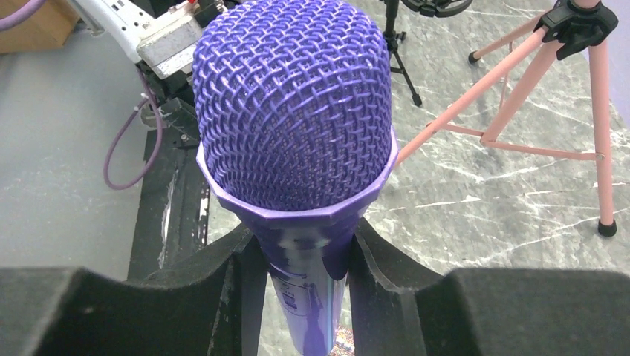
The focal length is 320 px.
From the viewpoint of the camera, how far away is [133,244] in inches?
20.03

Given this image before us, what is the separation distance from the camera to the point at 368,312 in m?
0.078

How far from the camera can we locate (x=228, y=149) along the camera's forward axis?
2.70 inches

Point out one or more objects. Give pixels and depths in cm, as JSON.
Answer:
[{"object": "purple microphone", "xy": [293, 111], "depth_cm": 6.1}]

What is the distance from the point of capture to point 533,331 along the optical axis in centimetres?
3.0

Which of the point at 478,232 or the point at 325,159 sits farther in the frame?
the point at 478,232

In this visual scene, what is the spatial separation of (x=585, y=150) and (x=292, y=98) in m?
0.632

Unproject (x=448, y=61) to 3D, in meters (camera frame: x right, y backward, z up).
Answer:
(0.248, -0.623, 0.224)

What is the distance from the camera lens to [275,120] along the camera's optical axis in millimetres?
62

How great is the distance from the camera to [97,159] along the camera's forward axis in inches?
23.14

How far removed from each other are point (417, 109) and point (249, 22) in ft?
1.813

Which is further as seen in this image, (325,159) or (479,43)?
(479,43)

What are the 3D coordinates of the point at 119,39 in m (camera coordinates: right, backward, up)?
(-0.292, -0.462, 0.198)

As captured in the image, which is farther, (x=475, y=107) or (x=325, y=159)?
(x=475, y=107)

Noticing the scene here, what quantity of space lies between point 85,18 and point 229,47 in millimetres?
912

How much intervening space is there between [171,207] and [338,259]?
1.626ft

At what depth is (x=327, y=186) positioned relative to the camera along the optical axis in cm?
7.2

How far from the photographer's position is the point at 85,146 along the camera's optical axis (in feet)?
1.979
